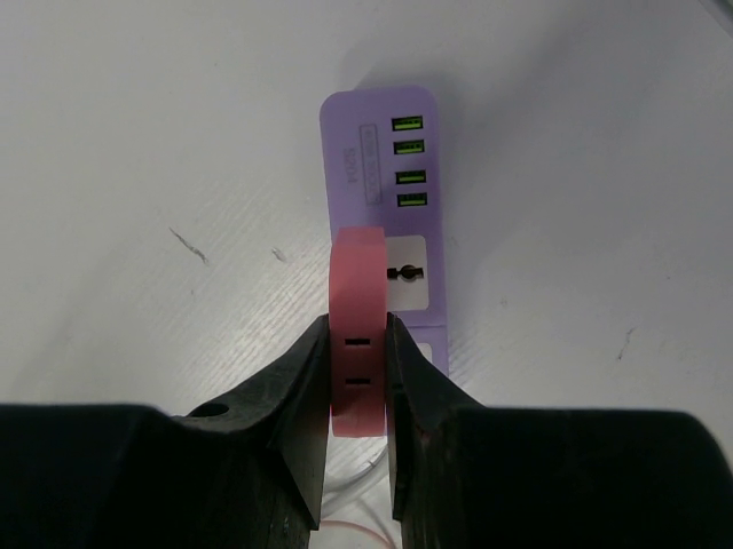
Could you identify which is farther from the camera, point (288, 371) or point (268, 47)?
point (268, 47)

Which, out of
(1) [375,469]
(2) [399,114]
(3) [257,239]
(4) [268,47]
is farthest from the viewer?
(3) [257,239]

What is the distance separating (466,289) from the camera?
0.227 m

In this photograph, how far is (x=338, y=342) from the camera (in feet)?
0.384

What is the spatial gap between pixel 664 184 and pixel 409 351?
171 millimetres

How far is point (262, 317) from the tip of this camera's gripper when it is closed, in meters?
0.108

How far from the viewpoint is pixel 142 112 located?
222 mm

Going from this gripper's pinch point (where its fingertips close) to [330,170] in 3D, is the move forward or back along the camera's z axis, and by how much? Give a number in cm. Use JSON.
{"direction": "forward", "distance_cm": 4.4}

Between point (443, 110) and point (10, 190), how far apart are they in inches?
9.09

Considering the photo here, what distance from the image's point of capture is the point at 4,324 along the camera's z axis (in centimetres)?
25.8

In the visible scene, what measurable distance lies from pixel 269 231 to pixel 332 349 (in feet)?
0.435

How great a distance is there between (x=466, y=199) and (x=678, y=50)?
0.110 meters

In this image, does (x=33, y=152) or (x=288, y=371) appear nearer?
(x=288, y=371)

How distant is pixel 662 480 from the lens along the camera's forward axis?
3.3cm

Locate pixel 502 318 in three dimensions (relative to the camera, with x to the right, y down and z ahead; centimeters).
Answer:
(6.4, 2.4, 22.9)

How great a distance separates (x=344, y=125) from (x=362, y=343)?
0.109 m

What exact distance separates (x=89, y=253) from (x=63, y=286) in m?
0.027

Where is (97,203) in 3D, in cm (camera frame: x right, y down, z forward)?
(-14.7, -3.7, 23.6)

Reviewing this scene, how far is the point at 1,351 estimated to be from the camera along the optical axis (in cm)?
26.3

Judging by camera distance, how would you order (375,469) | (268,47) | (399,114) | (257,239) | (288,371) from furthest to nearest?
(257,239)
(268,47)
(399,114)
(288,371)
(375,469)

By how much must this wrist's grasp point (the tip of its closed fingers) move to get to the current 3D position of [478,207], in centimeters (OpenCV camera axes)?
(5.5, -5.0, 6.8)

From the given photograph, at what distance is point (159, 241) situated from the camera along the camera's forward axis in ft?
0.779

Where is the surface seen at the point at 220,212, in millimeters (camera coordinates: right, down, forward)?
(-80, -31, 230)

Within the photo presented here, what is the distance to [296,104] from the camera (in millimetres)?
214

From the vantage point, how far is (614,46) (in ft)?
0.641

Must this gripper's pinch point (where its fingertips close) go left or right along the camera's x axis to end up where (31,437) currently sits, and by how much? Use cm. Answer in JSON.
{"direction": "left", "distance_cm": 2.0}

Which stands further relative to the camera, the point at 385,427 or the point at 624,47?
the point at 624,47
